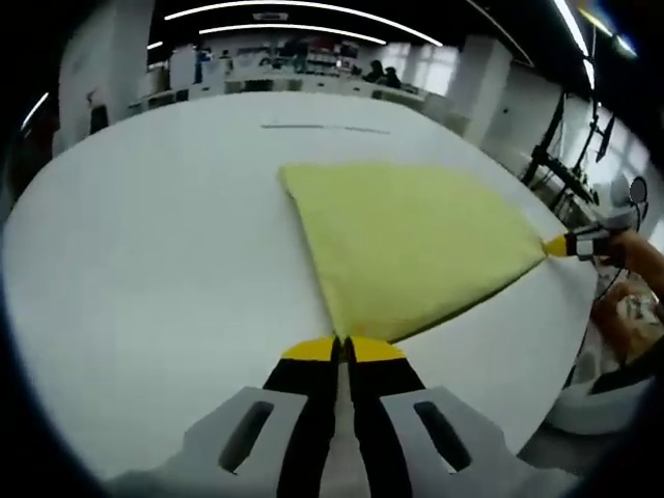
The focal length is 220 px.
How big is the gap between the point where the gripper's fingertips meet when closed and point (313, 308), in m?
0.02

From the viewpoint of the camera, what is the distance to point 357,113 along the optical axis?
578 millimetres

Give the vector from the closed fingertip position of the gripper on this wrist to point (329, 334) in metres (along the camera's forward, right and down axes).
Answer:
(0.002, -0.005, 0.005)

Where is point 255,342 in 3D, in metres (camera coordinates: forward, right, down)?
(0.114, -0.050, 0.059)

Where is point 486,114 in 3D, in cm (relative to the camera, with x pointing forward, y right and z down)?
(304.8, 282.0, -250.8)

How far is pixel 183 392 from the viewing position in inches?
3.09

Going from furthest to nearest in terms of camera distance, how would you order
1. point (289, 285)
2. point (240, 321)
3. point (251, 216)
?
point (251, 216), point (289, 285), point (240, 321)

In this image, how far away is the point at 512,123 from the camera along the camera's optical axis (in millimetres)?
3043

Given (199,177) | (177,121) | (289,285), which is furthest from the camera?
(177,121)

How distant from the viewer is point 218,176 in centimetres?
22.5

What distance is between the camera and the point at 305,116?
1.509 feet

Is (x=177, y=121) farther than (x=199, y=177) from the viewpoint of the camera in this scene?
Yes

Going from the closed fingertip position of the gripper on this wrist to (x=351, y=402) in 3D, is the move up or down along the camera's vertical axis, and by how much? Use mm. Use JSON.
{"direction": "down", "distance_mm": 38}

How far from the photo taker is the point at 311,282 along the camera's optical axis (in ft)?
0.50

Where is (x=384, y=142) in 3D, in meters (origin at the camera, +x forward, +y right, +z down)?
(0.401, 0.086, -0.201)

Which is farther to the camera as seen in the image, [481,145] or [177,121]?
[481,145]

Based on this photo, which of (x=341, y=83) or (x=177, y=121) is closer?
(x=177, y=121)

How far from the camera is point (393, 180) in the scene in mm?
265

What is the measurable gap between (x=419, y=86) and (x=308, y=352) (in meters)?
6.00

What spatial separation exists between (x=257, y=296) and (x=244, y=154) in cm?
23.1

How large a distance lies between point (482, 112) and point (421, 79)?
1.97 m

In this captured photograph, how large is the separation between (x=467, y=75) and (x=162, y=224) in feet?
16.30

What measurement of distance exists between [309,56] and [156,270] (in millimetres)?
6065

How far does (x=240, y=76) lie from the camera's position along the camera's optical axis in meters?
1.56

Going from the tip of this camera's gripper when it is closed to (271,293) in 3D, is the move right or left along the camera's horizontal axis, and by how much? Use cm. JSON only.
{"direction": "left", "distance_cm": 4.4}

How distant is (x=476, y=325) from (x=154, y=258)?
0.883ft

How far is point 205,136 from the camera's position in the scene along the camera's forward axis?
1.048 ft
